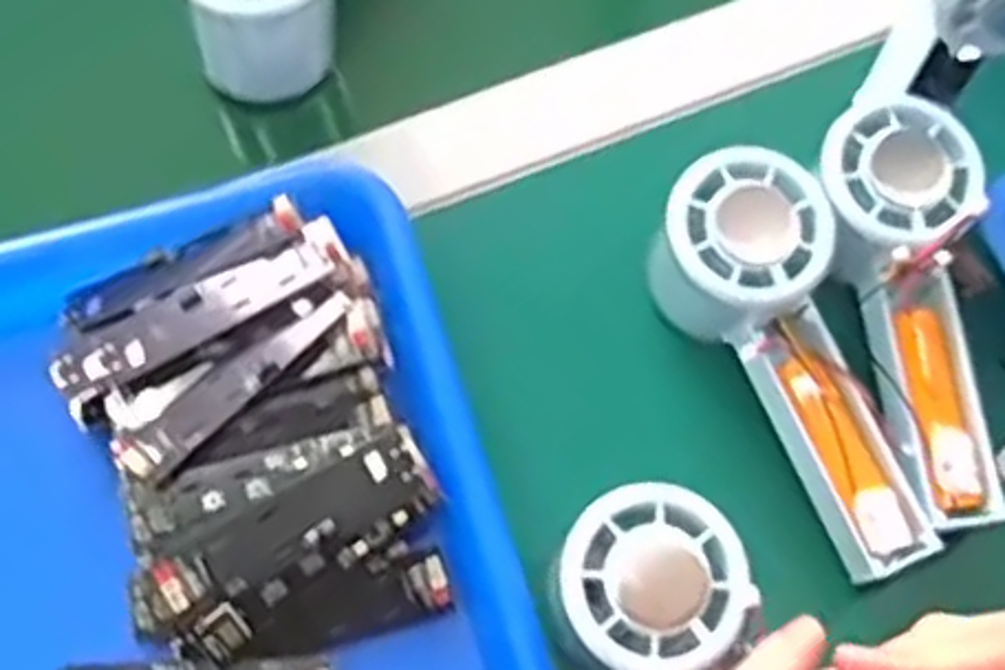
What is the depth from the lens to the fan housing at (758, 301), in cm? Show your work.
Opposite edges: (712, 152), (859, 585)
Actual size across the view: about 16.2 cm
Size in the image = sqrt((859 - 712)^2 + (585 - 152)^2) = 457 px
Focal length: about 1280 px
Depth = focal length * actual size / size in the image = 1280 * 16.2 / 457 = 45.4 cm
